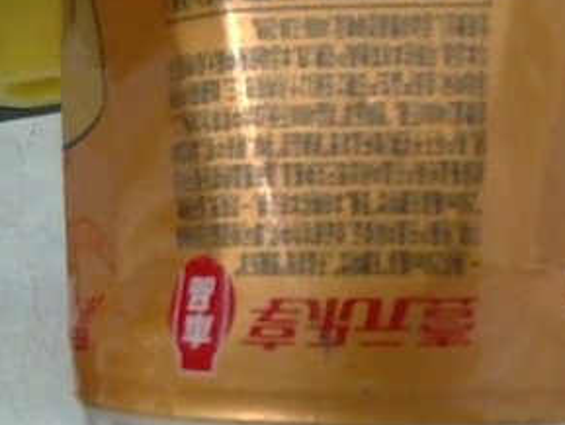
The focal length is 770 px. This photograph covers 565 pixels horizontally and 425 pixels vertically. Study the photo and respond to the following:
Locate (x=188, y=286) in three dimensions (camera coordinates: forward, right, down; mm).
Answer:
(63, -7, 6)

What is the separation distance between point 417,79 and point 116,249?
0.098 feet

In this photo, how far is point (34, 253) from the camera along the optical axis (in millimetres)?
407

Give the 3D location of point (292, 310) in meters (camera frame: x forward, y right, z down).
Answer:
(0.060, 0.001, 0.008)

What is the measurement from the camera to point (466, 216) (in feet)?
0.194

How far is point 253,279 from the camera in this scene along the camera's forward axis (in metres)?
0.061

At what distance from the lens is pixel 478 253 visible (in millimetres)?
59

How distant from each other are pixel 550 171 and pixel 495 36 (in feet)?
0.039

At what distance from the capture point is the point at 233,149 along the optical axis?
0.062m

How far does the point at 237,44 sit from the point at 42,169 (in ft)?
1.331

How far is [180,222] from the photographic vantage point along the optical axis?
0.064m

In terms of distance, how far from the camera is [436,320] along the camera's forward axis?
0.058 metres

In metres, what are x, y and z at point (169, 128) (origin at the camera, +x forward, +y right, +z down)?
(0.065, -0.009, -0.007)

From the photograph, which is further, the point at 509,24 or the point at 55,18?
the point at 55,18

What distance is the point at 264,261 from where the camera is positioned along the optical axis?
0.061 m

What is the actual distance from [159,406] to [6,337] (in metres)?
0.336

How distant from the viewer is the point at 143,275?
0.218 ft

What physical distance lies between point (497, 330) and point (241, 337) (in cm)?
2.0

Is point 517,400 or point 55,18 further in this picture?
point 55,18
